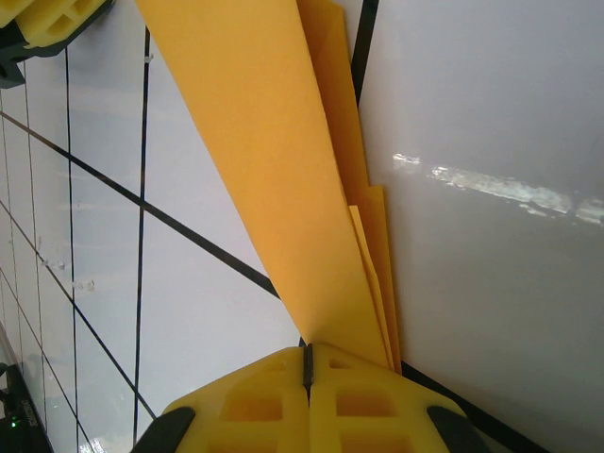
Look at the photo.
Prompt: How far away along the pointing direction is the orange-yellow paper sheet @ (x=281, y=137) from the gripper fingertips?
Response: ~0.8in

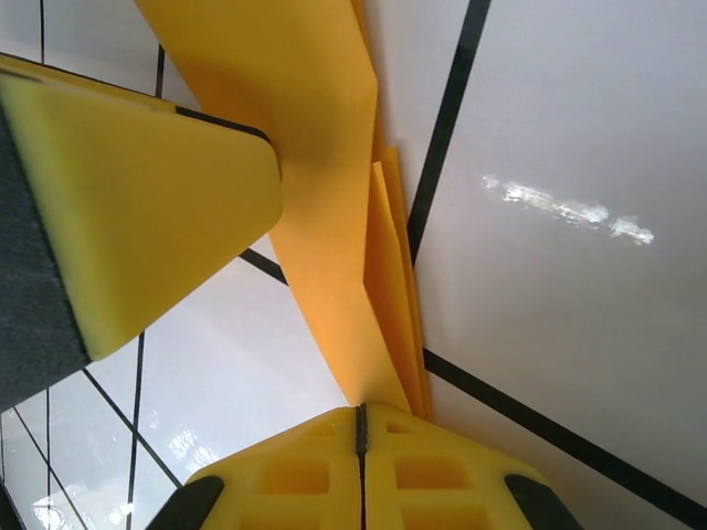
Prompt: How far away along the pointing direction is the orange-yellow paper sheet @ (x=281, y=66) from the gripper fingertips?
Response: ~1.5in

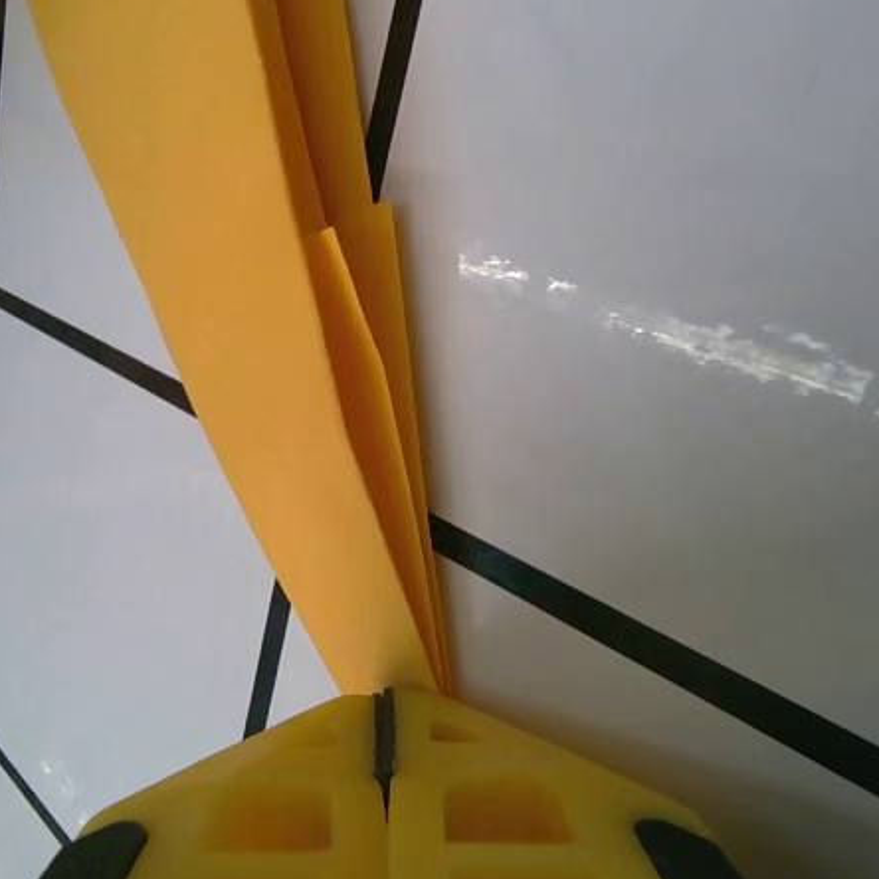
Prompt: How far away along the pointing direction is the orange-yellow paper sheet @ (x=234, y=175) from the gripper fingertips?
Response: ~1.2in

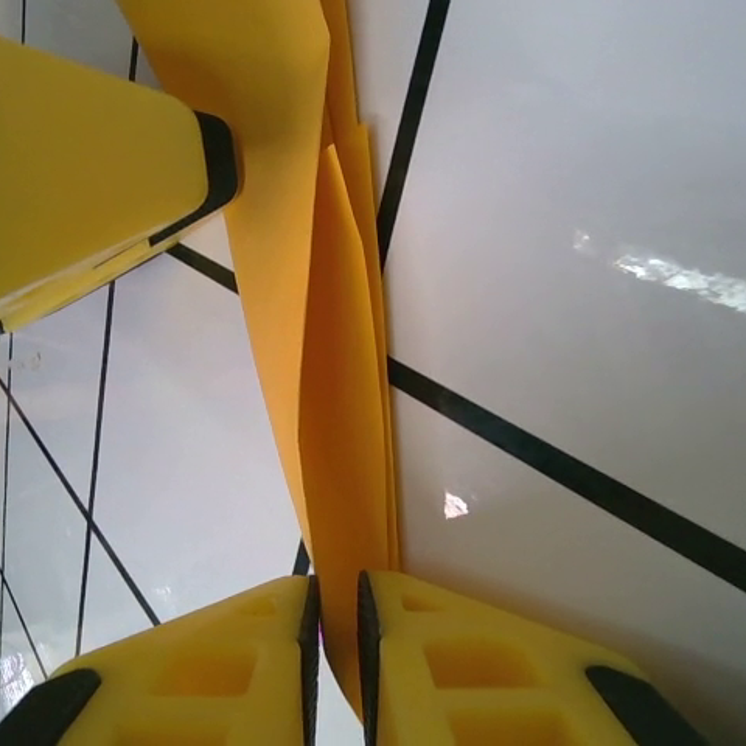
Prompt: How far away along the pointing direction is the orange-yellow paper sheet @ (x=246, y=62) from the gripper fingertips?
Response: ~2.1in

